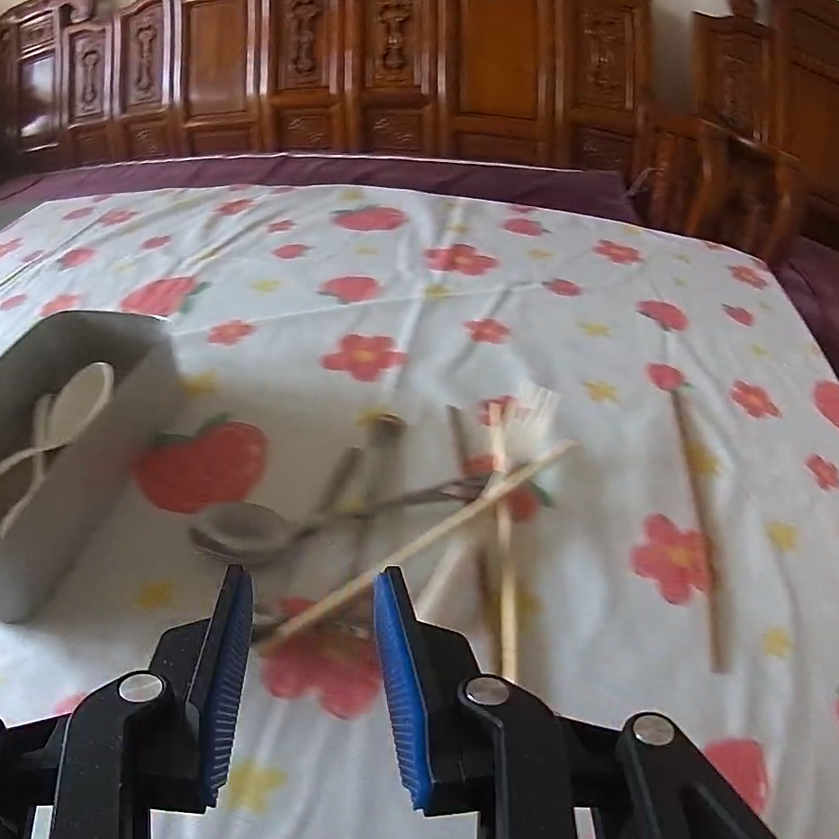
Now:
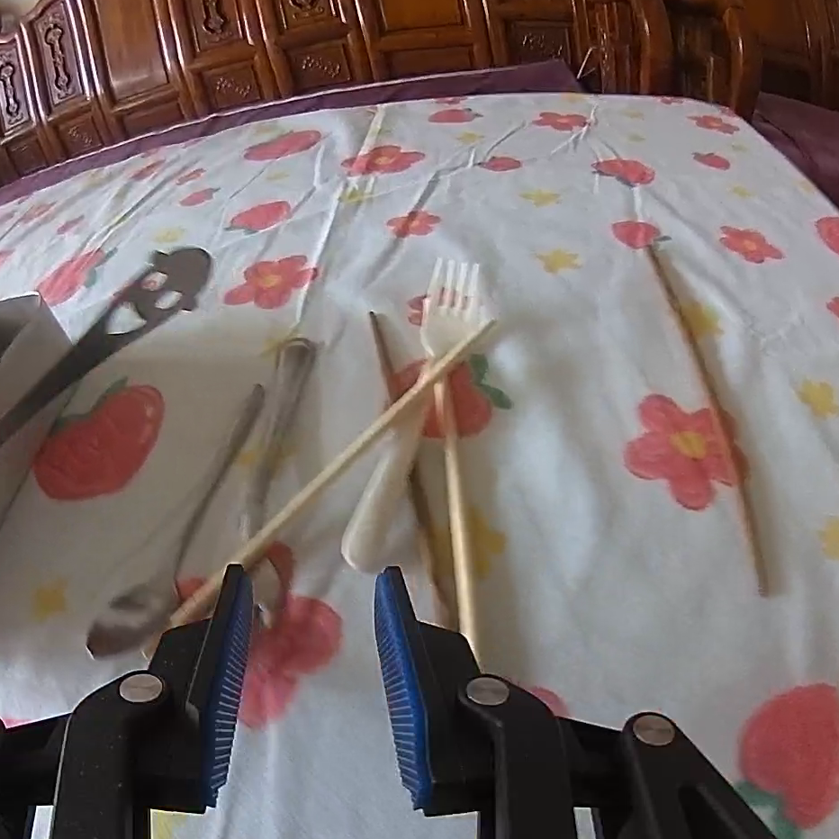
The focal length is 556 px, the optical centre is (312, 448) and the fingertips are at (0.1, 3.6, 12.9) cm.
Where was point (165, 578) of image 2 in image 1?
[270, 595]
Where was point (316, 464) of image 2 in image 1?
[402, 528]
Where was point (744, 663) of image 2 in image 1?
[696, 716]
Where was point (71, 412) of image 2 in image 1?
[173, 432]
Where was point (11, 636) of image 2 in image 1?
[113, 621]
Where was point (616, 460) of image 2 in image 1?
[623, 559]
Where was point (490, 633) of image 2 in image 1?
[524, 676]
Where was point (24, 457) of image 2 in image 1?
[124, 462]
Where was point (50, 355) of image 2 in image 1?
[162, 378]
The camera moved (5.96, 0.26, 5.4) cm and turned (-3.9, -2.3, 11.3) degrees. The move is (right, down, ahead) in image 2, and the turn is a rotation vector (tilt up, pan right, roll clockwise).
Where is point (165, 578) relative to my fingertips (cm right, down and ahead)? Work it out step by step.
Match in image 1: (270, 595)
Lens distortion: small
With the camera's turn undone = (270, 595) rotated by (3.9, 2.3, -11.3) degrees = (318, 558)
Shift in x = 318 - 165 = 153 px
Pixels from centre = 318 - 312 = 6 px
Depth = (focal length × move right - pixels from centre × move ahead) / shift = (556 × 5.96 - 6 × 5.4) / 153 = (3313.76 - 32.4) / 153 = 3281.36 / 153 = 21.4 cm
Right of the camera ≈ -5.9 cm
Down from the camera ≈ 5.2 cm
Offset = (right, down, depth) - fingertips = (-5.9, 5.2, 21.4) - (0.1, 3.6, 12.9) = (-6.0, 1.6, 8.5) cm
Between the fingers? no
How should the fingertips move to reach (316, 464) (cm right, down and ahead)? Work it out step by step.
Match in image 1: (402, 528)
Lens distortion: small
With the camera's turn undone = (402, 528) rotated by (3.9, 2.3, -11.3) degrees = (435, 469)
Shift in x = 435 - 316 = 119 px
Pixels from centre = 435 - 312 = 123 px
Depth = (focal length × move right - pixels from centre × move ahead) / shift = (556 × 5.96 - 123 × 5.4) / 119 = (3313.76 - 664.2) / 119 = 2649.56 / 119 = 22.3 cm
Right of the camera = (x - centre x) × depth / focal length = (316 - 312) × 22.3 / 556 = 0.2 cm
Down from the camera = (y - centre y) × depth / focal length = (464 - 448) × 22.3 / 556 = 0.6 cm
Offset = (right, down, depth) - fingertips = (0.2, 0.6, 22.3) - (0.1, 3.6, 12.9) = (0.1, -3.0, 9.4) cm
Between the fingers? no
